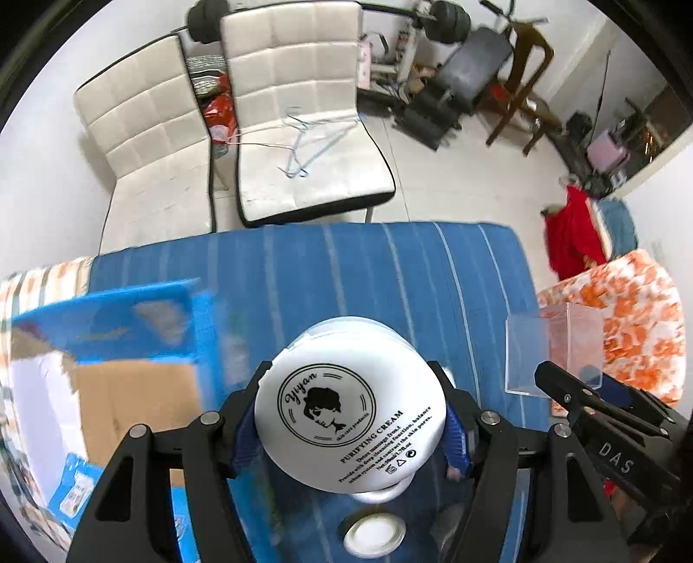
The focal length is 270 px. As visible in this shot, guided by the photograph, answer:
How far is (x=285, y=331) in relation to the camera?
25.6 centimetres

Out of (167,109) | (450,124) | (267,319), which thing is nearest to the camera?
(267,319)

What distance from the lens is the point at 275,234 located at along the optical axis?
28.0cm

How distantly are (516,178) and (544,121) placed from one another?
0.491 m

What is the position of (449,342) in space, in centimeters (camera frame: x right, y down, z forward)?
(11.1, 5.3, 27.4)

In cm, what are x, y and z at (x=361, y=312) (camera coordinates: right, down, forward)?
(1.3, 1.8, 26.9)

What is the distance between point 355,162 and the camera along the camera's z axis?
0.687 metres

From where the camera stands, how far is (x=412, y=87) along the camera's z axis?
1.270 meters

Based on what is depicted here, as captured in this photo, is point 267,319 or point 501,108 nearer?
point 267,319

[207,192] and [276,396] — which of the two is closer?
[276,396]

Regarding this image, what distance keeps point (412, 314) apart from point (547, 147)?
8.311ft

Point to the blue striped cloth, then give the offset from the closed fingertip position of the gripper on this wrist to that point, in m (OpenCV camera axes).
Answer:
(368, 277), offset (0.022, -0.052, 0.150)

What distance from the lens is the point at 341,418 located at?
81 mm

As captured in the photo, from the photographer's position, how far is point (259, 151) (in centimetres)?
66.9

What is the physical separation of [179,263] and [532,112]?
1887mm

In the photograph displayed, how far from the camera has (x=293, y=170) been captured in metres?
0.658

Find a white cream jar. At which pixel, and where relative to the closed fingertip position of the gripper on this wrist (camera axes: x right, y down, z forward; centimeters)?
(351,412), offset (0.1, 0.4, -5.0)

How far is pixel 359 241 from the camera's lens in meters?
0.289

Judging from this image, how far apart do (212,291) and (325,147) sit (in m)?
0.616
